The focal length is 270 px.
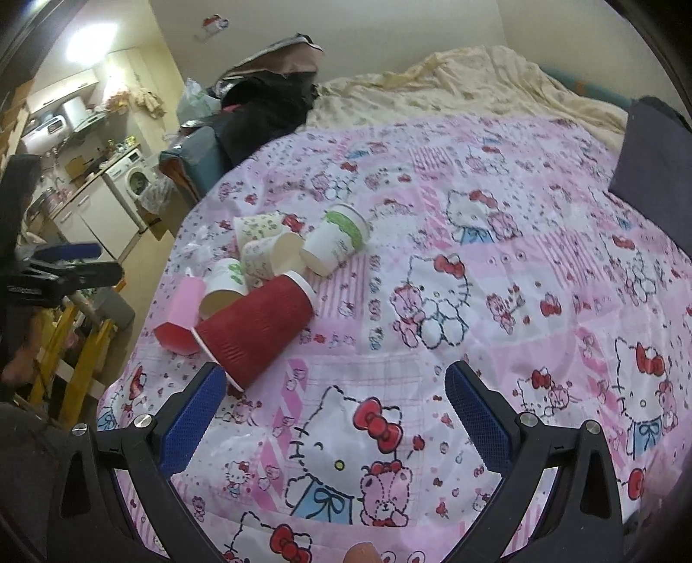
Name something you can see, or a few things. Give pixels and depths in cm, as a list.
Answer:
- pink Hello Kitty bedspread (433,243): 35.3 cm
- green-rimmed cup (337,243): 33.8 cm
- washing machine (134,180): 209.7 cm
- pink faceted cup (184,314): 29.1 cm
- large red ribbed cup (255,329): 25.4 cm
- green logo (235,271): 33.8 cm

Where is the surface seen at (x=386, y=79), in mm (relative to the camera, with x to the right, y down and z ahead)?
(279, -1120, 1089)

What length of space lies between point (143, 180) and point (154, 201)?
2.24 meters

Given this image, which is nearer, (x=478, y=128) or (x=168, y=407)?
(x=168, y=407)

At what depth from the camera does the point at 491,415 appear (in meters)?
0.07

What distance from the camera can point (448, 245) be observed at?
1.124 feet

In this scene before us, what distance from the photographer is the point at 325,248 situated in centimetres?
33.5

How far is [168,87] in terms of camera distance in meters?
2.19

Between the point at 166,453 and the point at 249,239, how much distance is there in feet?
1.14

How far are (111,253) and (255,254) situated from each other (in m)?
2.54

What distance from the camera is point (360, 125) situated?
2.643ft

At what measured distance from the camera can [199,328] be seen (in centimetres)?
24.1

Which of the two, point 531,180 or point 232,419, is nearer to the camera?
point 232,419

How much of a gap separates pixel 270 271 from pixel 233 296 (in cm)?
5.5

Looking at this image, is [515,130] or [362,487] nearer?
[362,487]

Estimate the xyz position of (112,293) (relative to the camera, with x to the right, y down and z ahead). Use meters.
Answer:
(-1.293, 0.033, 1.151)

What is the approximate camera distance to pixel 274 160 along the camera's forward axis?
0.61 meters

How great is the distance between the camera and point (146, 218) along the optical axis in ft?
2.97
